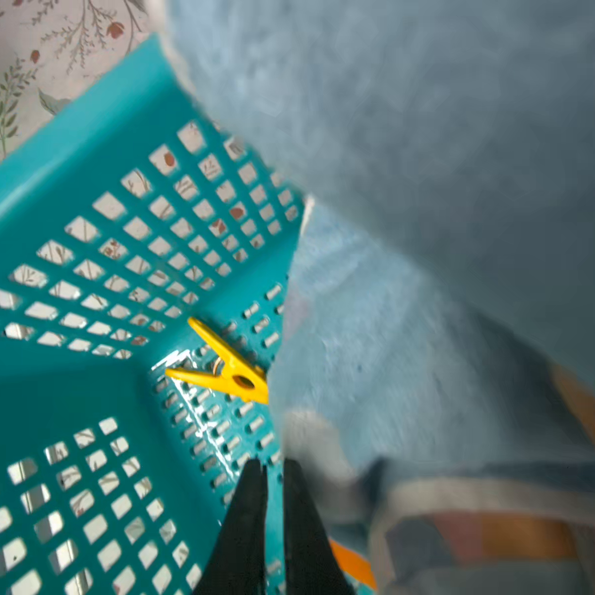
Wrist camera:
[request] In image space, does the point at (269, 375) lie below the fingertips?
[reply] no
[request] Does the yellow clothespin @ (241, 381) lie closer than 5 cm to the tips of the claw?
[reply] no
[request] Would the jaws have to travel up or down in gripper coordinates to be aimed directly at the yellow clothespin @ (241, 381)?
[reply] down
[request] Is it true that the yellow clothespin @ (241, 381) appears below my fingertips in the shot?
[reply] no
